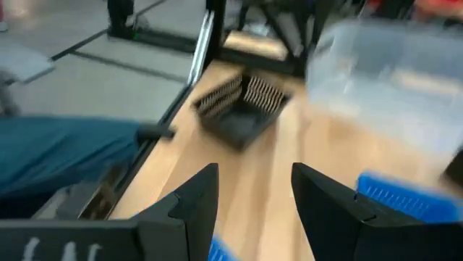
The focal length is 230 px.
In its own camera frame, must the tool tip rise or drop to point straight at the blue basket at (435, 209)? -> Down
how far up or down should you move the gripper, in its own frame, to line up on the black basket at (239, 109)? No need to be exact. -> 63 mm down
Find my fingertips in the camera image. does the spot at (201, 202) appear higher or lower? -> Lower
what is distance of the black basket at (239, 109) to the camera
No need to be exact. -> About 452 mm
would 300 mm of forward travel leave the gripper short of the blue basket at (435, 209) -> No
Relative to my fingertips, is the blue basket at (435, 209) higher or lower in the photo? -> Lower
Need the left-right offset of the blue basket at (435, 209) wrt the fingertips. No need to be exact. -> 235 mm right
